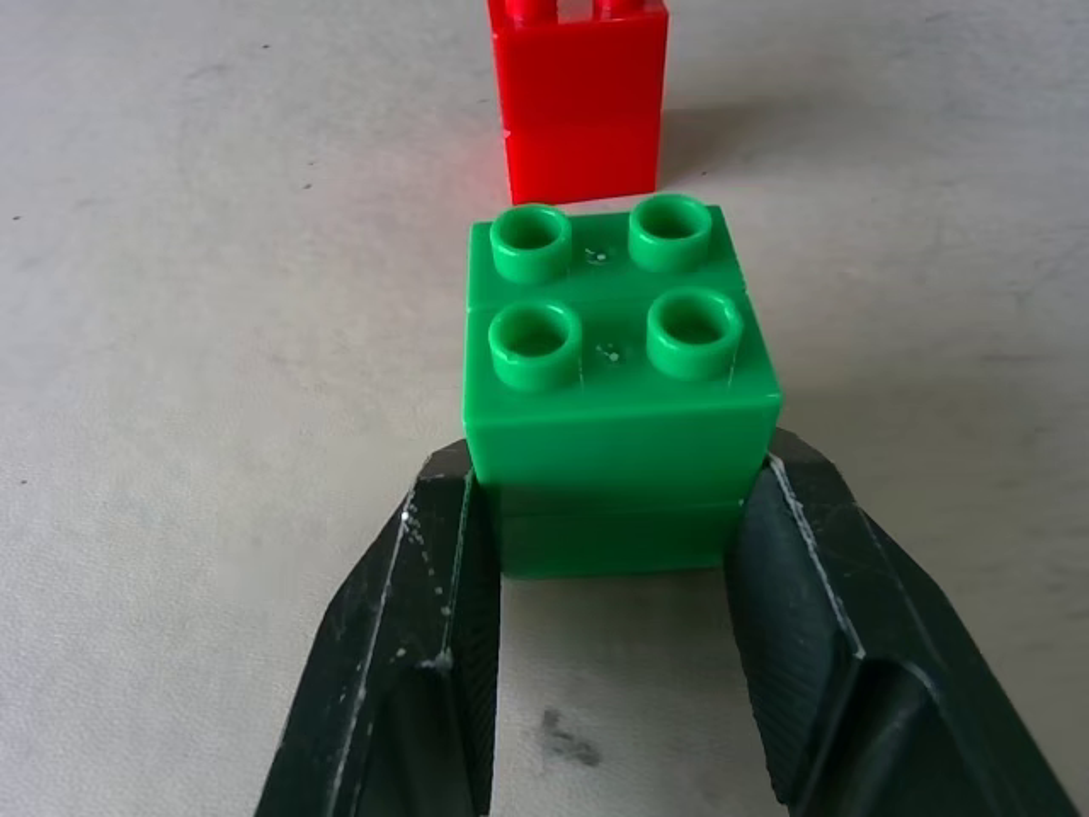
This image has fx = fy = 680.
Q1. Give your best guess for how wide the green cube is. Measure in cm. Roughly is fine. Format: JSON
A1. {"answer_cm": 3}

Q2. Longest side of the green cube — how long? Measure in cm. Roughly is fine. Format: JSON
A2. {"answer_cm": 5}

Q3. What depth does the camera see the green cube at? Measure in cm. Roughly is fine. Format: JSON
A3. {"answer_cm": 7}

